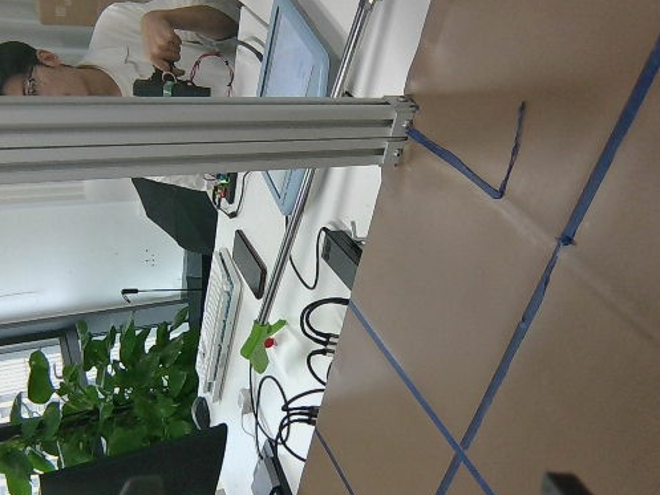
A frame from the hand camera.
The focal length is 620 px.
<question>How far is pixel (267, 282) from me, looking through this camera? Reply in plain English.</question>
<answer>About 47 inches.</answer>
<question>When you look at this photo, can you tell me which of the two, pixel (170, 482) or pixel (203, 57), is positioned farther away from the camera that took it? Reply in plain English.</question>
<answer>Pixel (203, 57) is further.</answer>
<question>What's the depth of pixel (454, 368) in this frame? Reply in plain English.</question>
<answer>Its depth is about 24 inches.</answer>
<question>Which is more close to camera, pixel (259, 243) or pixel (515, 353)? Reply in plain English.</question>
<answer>That's pixel (515, 353).</answer>
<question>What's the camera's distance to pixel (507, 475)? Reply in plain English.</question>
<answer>It's roughly 22 inches from the lens.</answer>
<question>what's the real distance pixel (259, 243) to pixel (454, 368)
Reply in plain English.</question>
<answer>Estimated: 27 inches.</answer>
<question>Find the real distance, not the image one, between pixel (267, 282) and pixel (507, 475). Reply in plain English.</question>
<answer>Roughly 28 inches in a straight line.</answer>
